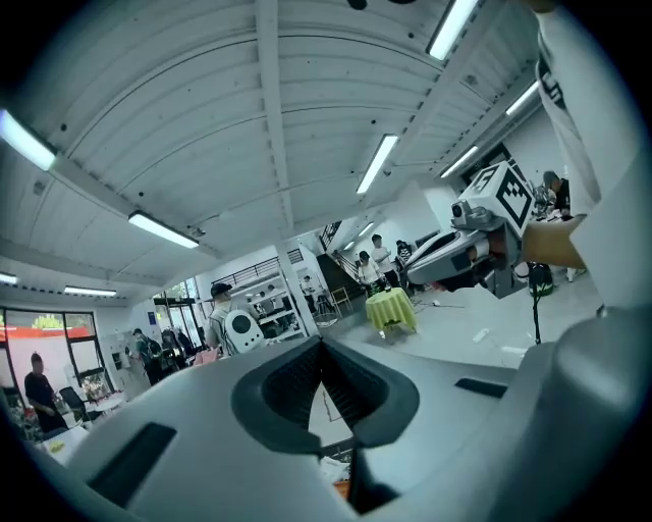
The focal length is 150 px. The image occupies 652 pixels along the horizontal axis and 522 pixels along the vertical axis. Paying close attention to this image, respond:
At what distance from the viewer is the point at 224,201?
194.8 centimetres

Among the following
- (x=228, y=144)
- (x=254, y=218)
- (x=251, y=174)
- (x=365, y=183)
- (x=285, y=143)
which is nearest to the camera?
(x=228, y=144)

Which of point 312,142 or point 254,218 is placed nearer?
point 312,142

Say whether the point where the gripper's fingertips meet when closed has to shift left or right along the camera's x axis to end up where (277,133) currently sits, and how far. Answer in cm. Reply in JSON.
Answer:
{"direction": "left", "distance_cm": 43.5}

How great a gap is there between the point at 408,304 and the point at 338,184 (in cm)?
240.0

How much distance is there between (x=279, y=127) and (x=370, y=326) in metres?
3.553

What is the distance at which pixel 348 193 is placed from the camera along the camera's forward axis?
10.573 ft

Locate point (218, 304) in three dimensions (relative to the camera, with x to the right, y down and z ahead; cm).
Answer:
(-112.4, 46.8, 145.2)

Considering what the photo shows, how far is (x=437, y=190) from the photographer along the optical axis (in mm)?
3397

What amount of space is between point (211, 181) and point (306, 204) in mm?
1824

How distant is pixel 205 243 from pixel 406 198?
506.5 cm

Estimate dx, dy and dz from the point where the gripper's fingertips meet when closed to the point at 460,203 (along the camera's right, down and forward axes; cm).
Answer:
(18.4, -13.4, 5.3)

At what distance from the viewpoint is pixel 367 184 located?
232.7cm

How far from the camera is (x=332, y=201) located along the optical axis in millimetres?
3315

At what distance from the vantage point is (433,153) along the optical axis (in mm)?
2569

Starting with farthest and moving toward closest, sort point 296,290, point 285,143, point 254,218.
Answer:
point 296,290, point 254,218, point 285,143

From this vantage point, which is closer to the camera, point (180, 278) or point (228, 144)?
point (228, 144)

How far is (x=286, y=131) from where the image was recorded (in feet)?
4.407

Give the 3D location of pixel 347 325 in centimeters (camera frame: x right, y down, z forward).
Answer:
(59.6, 150.2, 339.2)

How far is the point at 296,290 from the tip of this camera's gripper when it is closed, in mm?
3371

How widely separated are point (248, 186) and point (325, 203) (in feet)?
5.844

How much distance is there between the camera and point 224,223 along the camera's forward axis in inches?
95.97

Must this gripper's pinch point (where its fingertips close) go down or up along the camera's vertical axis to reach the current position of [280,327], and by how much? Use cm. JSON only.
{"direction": "down", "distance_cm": 133.5}

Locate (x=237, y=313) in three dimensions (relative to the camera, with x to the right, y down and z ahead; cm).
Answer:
(-85.2, 52.9, 139.8)

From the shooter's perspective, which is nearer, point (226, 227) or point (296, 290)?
point (226, 227)

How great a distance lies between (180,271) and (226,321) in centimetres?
310.6

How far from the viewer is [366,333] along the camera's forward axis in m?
2.787
